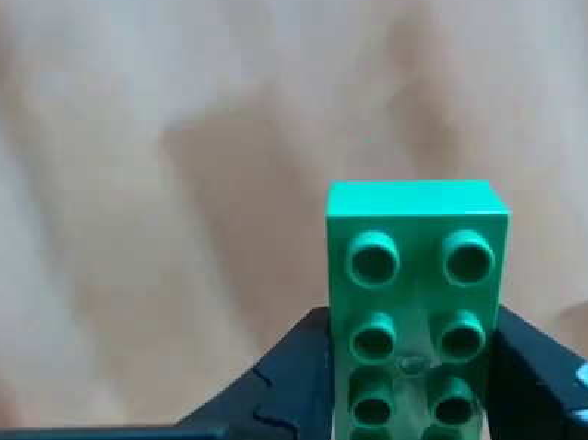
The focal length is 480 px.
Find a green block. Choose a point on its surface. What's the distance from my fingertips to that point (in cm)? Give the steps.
Where the fingertips would meet: at (403, 326), depth ≈ 10.9 cm
Green block: at (414, 325), depth ≈ 9.0 cm
Ahead = object depth - fingertip depth = 9.0 - 10.9 = -1.9 cm
Right of the fingertips ≈ 0.0 cm
Down from the fingertips ≈ -0.3 cm
Distance = √(ahead² + right² + down²) = √((-1.9)² + 0.0² + (-0.3)²) = 1.9 cm
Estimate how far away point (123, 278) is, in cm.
16.0
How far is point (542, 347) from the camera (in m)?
0.082
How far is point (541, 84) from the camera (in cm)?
14.8
